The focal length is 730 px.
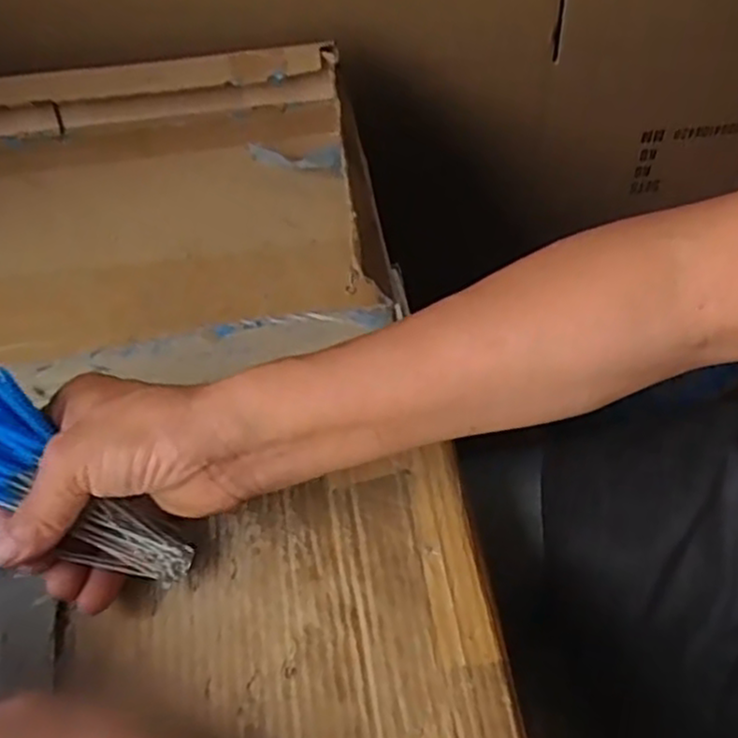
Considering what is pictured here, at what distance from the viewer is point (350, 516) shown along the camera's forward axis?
41.9 centimetres

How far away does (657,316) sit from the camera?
32.5 centimetres

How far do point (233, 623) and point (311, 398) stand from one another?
13.0cm

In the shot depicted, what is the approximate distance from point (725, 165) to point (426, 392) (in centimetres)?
77.5

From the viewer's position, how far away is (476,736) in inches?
13.28

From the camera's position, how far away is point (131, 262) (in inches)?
21.98

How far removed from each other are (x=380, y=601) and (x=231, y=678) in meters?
0.080

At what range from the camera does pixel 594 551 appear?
0.461 m

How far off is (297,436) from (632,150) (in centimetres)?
71.6

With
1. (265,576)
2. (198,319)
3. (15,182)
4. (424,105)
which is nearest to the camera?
(265,576)

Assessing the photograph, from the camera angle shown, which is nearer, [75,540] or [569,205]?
[75,540]

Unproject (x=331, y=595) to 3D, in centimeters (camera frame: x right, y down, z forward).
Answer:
(-1.8, 12.1, 39.1)

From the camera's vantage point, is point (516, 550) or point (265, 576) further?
point (516, 550)

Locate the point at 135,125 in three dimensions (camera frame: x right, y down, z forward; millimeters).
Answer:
(-182, -195, 659)

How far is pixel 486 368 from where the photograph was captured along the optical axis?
343 mm

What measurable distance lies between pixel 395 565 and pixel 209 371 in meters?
0.178

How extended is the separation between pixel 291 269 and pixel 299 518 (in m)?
0.193

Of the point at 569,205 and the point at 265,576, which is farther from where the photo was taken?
the point at 569,205

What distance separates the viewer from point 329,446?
364mm

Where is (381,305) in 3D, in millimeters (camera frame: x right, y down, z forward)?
(12, -42, 503)

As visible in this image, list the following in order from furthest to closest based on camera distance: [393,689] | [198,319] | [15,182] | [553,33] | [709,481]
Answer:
[553,33], [15,182], [198,319], [709,481], [393,689]

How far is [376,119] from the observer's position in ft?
2.877

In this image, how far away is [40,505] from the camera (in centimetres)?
36.2
